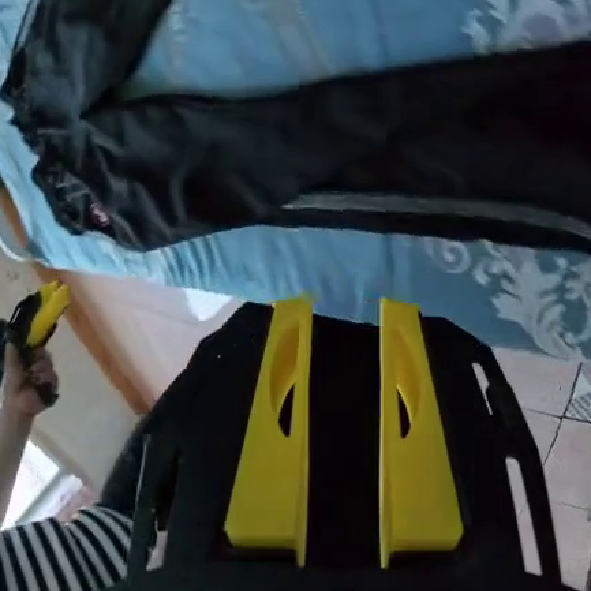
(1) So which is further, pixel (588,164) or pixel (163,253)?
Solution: pixel (163,253)
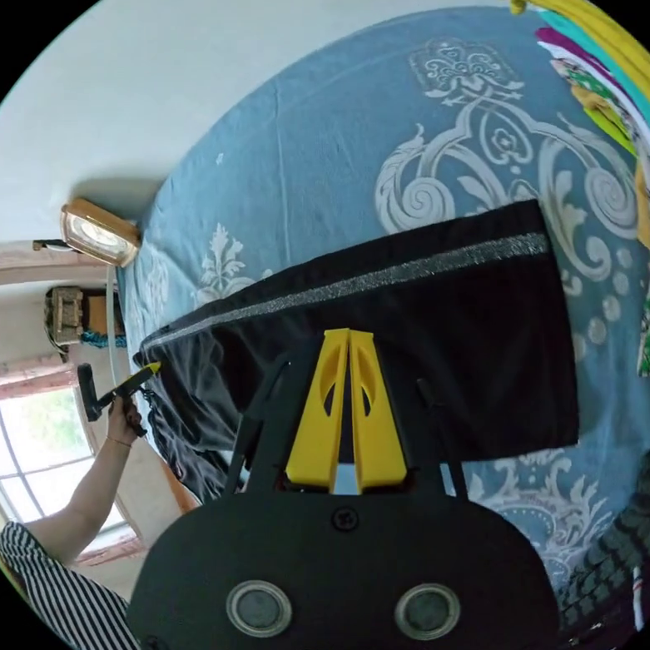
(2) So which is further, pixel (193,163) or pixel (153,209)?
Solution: pixel (153,209)
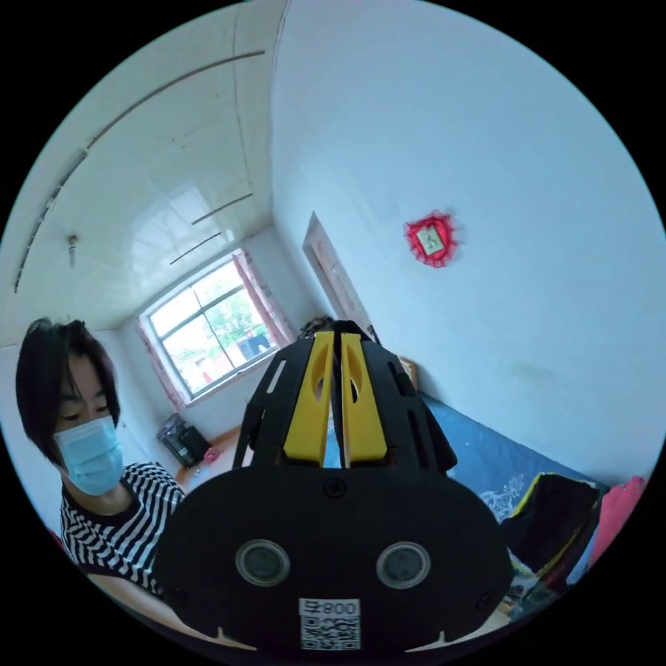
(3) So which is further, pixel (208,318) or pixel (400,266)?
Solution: pixel (208,318)
